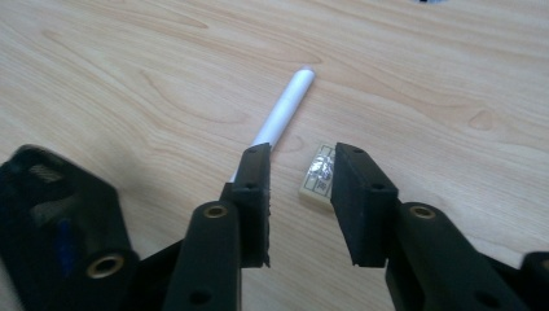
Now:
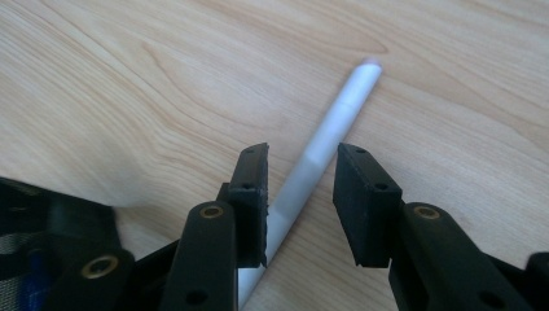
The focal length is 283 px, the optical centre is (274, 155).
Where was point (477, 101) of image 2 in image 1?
[388, 91]
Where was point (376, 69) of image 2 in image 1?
[309, 73]
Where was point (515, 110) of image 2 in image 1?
[416, 95]
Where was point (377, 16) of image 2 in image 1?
[313, 38]
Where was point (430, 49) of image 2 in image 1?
[352, 58]
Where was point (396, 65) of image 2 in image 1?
[328, 71]
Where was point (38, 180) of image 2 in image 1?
hidden
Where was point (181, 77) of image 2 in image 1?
[169, 91]
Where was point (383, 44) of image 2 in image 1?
[318, 57]
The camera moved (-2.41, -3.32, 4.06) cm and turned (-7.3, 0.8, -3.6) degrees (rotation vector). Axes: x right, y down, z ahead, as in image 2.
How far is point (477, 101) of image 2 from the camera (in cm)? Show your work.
Match in image 1: (388, 91)
Lens distortion: small
Corrected for the turn = (388, 91) rotated by (7.3, -0.8, 3.6) degrees = (393, 60)
Shift in x = 393 − 477 = -84 px
Pixels from centre = 393 − 274 = 119 px
Depth = (focal length × move right − pixels from centre × move ahead) / shift = (283 × (-2.41) − 119 × 4.06) / (-84) = (-682.03 − 483.14) / (-84) = -1165.17 / (-84) = 13.9 cm
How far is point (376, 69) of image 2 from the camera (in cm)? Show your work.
Match in image 1: (309, 73)
Lens distortion: small
Corrected for the turn = (309, 73) rotated by (7.3, -0.8, 3.6) degrees = (313, 35)
Shift in x = 313 − 376 = -63 px
Pixels from centre = 313 − 274 = 39 px
Depth = (focal length × move right − pixels from centre × move ahead) / shift = (283 × (-2.41) − 39 × 4.06) / (-63) = (-682.03 − 158.34) / (-63) = -840.37 / (-63) = 13.3 cm
